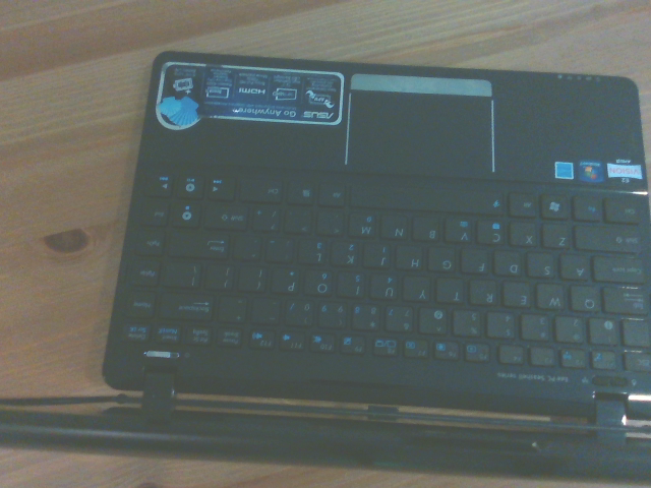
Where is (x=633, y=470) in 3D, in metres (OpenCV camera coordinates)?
(0.152, 0.108, 0.304)

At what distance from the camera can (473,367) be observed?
33.0 cm

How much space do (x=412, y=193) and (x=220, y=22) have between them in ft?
0.55

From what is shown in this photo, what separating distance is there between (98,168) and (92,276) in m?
0.07

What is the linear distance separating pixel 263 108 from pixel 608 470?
10.62 inches

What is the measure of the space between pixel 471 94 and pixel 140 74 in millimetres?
204

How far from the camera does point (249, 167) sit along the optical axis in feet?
1.18

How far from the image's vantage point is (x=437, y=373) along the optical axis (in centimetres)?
32.9

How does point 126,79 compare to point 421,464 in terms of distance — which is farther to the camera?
point 126,79

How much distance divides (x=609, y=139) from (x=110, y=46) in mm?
311

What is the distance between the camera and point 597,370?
331mm

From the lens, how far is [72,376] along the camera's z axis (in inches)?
13.39

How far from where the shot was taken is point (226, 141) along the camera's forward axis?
1.192 feet

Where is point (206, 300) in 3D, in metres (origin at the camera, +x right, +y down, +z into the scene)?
(-0.063, 0.027, 0.336)

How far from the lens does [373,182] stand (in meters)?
0.36

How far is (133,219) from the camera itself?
34.9cm

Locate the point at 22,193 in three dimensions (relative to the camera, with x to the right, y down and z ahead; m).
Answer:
(-0.176, -0.034, 0.366)

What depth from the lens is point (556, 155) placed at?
0.36 m

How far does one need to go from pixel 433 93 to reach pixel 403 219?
8.4cm
